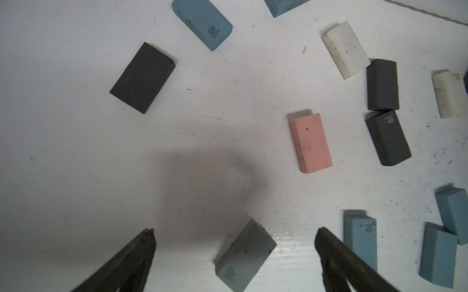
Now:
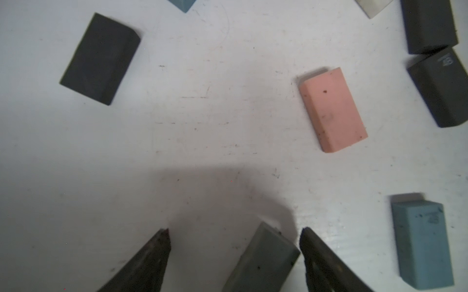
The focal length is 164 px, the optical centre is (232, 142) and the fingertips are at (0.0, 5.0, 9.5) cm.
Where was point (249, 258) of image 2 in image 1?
[239, 244]
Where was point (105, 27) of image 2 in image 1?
[150, 54]
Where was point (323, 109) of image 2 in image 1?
[304, 141]
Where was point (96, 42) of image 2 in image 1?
[143, 65]
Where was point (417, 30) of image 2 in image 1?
[374, 95]
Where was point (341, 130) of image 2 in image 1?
[315, 158]
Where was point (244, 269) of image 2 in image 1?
[234, 252]
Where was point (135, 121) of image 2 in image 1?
[163, 129]
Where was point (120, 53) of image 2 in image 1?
[160, 76]
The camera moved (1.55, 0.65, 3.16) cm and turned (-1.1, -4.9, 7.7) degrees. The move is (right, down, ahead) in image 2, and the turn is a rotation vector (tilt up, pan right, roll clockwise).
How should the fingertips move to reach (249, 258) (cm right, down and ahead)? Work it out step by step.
Same point in image 1: (239, 244)
Lens distortion: small
Corrected for the turn = (239, 244) rotated by (1.1, 4.9, -7.7) degrees = (266, 238)
Shift in y = 238 - 258 = -20 px
Pixels from centre = 238 - 142 = 96 px
Depth = (focal length * move down - pixels from centre * move ahead) / shift = (164 * 0.65 - 96 * 3.16) / (-20) = (106.6 - 303.36) / (-20) = -196.76 / (-20) = 9.8 cm
Right of the camera ~ 1.0 cm
Down from the camera ~ 6.5 cm
Offset = (right, down, depth) - fingertips = (1.0, 6.5, 9.8) - (0.0, 5.0, 9.5) = (1.0, 1.5, 0.3) cm
Between the fingers? maybe
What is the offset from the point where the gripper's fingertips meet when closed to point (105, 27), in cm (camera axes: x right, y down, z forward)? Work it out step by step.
Same point in image 1: (150, 54)
Lens distortion: small
Corrected for the turn = (150, 54) rotated by (1.1, 4.9, -7.7) degrees = (155, 64)
Shift in x = 155 - 105 = 50 px
Pixels from centre = 155 - 232 = -77 px
Depth = (focal length * move right - pixels from centre * move ahead) / shift = (164 * 1.55 - (-77) * 3.16) / 50 = (254.2 - (-243.32)) / 50 = 497.52 / 50 = 10.0 cm
Right of the camera ~ -7.7 cm
Down from the camera ~ -6.6 cm
Offset = (right, down, depth) - fingertips = (-7.7, -6.6, 10.0) - (0.0, 5.0, 9.5) = (-7.7, -11.6, 0.5) cm
Between the fingers? no
